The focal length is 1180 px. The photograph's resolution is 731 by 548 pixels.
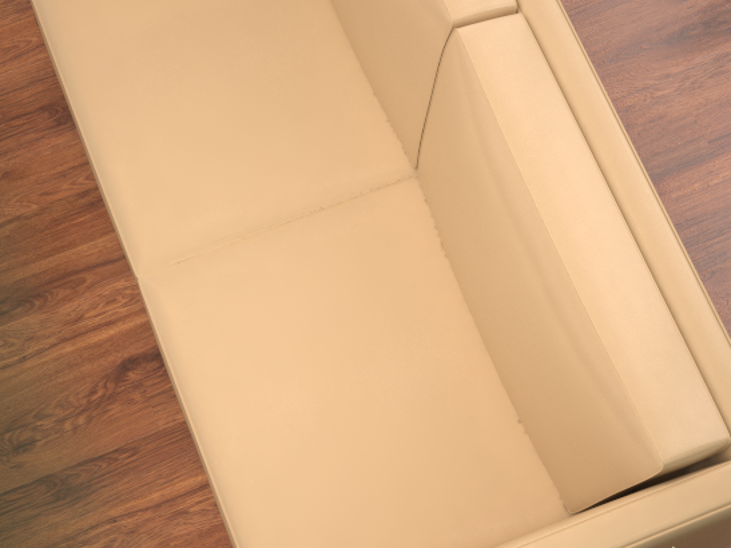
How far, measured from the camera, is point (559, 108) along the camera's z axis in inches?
76.5

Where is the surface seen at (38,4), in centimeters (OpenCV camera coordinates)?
(-68, -55, 259)

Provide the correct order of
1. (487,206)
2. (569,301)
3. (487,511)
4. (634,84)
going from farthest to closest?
(634,84), (487,511), (487,206), (569,301)

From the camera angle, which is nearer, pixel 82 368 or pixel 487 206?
pixel 487 206

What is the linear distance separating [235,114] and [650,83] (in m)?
1.04

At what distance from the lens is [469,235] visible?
6.85 ft

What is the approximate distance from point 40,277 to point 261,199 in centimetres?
71

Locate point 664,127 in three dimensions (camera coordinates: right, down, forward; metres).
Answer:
(0.70, -0.34, 2.84)

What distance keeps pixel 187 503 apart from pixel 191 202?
2.18 ft

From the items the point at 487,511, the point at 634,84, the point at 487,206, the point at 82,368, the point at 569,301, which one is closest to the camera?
the point at 569,301

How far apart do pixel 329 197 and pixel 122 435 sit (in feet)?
2.42

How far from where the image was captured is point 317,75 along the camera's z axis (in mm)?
2473

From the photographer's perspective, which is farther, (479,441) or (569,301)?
(479,441)

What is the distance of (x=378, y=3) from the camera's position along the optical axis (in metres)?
2.21

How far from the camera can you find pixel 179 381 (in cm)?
224

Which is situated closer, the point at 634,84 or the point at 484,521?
the point at 484,521

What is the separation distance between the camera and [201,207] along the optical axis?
93.2 inches

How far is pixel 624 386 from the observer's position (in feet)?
5.70

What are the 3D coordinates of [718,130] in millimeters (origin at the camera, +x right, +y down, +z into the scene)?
(827, -332, 2830)

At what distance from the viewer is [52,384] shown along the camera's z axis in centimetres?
269

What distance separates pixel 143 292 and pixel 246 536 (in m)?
0.53

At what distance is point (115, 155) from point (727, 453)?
1331 millimetres

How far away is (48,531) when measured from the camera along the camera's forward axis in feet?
8.39
